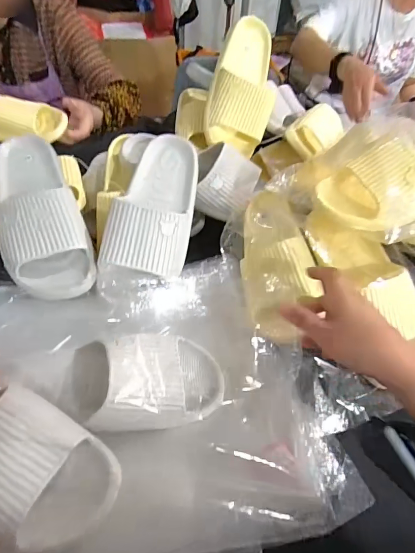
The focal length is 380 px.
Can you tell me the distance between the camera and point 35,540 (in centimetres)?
31.1

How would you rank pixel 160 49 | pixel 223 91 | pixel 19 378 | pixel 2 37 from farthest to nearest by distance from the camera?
pixel 160 49, pixel 2 37, pixel 223 91, pixel 19 378

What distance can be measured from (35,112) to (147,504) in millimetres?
695

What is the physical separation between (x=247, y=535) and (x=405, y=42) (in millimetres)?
1332

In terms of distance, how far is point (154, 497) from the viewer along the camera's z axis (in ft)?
1.195

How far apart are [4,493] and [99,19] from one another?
275.2 cm

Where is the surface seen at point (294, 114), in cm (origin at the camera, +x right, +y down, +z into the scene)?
(17.1, -32.0, 73.9)

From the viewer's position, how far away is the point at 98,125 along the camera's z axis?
2.778ft

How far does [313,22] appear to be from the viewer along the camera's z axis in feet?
3.268

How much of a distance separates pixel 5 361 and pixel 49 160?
1.015 feet

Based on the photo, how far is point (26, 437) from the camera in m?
0.316

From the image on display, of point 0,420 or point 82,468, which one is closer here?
point 0,420

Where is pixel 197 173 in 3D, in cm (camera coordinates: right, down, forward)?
(-1.5, -15.7, 57.5)

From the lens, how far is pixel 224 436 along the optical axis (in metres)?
0.394

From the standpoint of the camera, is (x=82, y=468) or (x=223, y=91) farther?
(x=223, y=91)

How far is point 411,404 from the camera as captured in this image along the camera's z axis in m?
0.294

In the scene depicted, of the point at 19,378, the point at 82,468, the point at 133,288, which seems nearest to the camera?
the point at 82,468

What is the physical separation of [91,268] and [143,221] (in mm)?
94

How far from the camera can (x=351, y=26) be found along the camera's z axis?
1.046m

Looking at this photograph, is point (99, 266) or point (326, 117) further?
point (326, 117)

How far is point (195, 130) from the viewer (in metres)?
0.674

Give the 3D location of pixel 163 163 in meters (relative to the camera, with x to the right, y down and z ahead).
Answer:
(-0.066, -0.169, 0.564)

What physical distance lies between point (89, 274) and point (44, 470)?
25.1 centimetres
